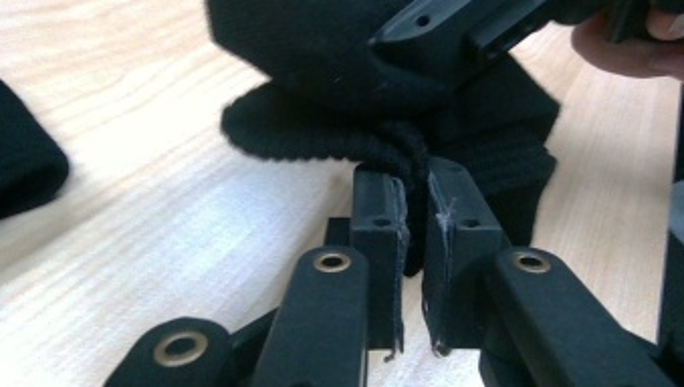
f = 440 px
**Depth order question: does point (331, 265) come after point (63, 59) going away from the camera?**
no

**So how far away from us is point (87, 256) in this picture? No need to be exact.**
Depth: 15 centimetres.

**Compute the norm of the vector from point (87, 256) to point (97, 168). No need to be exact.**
Roughly 4 centimetres.

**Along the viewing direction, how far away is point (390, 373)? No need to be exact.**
Roughly 14 centimetres.

